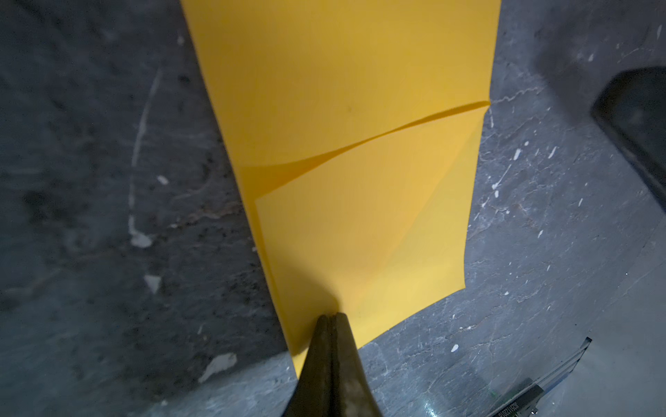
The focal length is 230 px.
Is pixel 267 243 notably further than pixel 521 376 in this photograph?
No

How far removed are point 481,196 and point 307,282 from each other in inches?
3.67

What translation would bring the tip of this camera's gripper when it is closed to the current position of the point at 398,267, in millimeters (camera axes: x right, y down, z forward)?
(30, -22, 9)

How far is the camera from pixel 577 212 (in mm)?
183

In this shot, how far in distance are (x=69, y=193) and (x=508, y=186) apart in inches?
6.55

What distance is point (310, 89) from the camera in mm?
61

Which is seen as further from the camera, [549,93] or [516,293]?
[516,293]

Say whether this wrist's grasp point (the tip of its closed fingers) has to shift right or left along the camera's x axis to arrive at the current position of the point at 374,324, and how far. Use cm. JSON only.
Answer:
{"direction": "right", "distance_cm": 2.1}

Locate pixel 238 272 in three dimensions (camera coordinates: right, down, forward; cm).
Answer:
(-2.8, 2.1, 7.1)

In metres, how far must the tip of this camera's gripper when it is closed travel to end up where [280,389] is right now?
0.03

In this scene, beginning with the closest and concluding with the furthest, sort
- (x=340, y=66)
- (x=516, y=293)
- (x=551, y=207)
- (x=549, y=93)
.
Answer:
(x=340, y=66)
(x=549, y=93)
(x=551, y=207)
(x=516, y=293)

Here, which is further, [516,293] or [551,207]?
[516,293]

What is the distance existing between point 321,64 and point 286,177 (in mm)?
29

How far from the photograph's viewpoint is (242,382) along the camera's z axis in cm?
8.7

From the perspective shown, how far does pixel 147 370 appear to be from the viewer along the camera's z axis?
69mm

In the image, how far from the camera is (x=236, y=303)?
0.244 feet

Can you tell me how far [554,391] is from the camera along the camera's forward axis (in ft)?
1.38

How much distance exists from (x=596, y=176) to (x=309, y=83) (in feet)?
0.78

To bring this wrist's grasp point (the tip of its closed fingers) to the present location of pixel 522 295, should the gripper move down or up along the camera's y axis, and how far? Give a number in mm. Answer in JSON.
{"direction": "down", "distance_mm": 26}

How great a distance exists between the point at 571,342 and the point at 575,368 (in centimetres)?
19.7

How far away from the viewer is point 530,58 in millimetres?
97

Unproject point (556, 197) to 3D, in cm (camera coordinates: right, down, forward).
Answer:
(15.1, 0.0, 15.6)

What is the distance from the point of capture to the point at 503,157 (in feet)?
0.37

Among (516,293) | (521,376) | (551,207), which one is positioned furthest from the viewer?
(521,376)

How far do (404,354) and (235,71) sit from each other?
0.15 metres

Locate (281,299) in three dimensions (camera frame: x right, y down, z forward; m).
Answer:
(-0.017, 0.032, 0.080)

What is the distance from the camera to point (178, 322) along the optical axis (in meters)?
0.07
